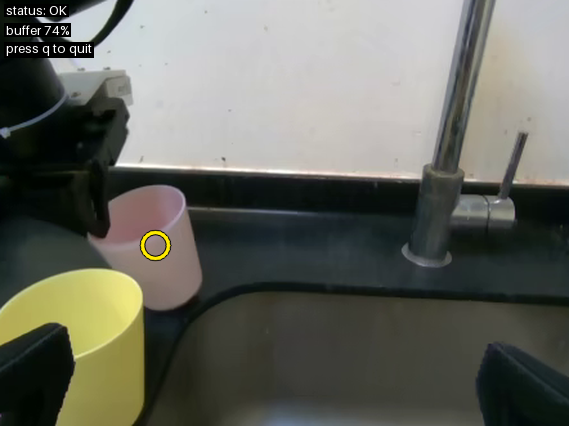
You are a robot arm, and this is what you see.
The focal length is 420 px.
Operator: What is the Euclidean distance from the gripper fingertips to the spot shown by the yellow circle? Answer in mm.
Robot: 213 mm
